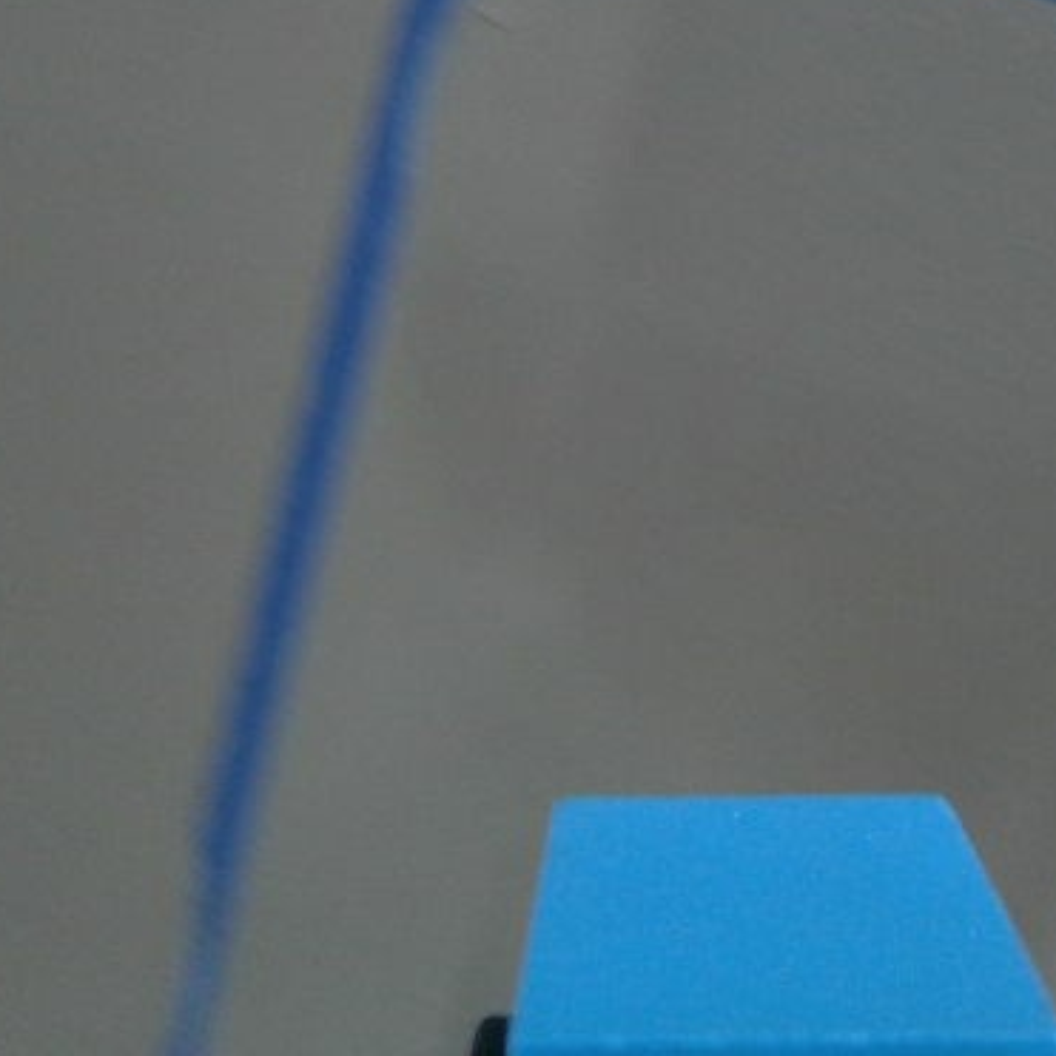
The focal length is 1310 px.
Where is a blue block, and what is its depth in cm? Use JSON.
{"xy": [767, 926], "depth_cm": 10.9}
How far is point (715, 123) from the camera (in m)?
0.240
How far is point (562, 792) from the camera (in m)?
0.248
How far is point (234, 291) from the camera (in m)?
0.252
